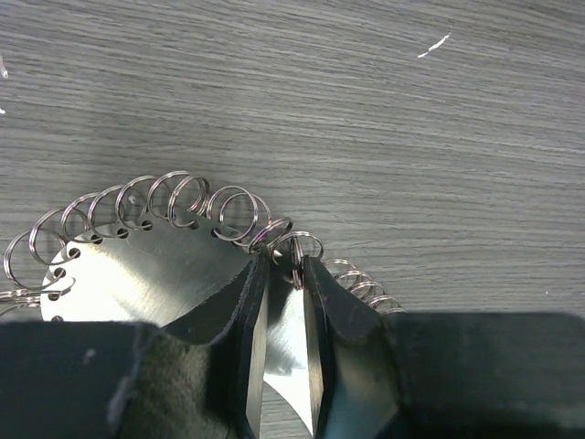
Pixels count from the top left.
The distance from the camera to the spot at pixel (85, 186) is 0.139 m.
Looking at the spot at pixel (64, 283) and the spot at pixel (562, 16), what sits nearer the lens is the spot at pixel (64, 283).
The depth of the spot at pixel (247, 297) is 0.098 m.
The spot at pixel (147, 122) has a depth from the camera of 0.144 m.
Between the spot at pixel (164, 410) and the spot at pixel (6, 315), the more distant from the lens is the spot at pixel (6, 315).
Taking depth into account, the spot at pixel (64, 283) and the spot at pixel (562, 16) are 0.278 m apart.
